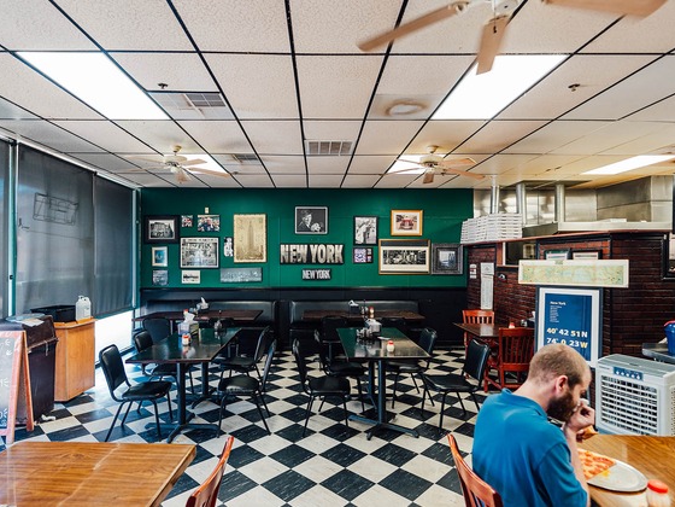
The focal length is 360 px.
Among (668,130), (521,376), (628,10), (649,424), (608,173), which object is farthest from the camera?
(608,173)

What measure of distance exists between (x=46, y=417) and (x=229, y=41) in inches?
171

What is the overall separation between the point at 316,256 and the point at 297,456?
4.59 meters

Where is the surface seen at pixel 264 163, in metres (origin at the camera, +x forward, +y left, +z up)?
(5.47, 1.12, 1.37)

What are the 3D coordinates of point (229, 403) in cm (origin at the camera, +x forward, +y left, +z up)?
(441, 134, -184)

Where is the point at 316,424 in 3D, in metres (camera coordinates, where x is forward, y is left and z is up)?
(3.91, 0.24, -1.83)

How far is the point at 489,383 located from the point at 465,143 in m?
3.17

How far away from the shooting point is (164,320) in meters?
5.45

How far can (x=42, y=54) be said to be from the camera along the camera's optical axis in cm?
249

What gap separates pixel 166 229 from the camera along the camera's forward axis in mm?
7302

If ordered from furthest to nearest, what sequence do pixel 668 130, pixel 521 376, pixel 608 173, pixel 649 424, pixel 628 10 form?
pixel 608 173 > pixel 521 376 > pixel 668 130 > pixel 649 424 > pixel 628 10

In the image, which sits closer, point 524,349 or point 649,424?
point 649,424

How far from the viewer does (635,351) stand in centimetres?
382

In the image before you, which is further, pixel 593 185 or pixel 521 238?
pixel 593 185

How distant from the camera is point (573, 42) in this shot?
248 centimetres

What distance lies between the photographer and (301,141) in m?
4.44

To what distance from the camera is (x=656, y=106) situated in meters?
3.57

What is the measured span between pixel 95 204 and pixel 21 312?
2237 mm

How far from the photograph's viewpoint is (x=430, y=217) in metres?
7.61

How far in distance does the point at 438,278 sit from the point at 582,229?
282 cm

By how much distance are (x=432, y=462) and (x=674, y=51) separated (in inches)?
142

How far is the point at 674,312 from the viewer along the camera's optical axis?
3.83 m
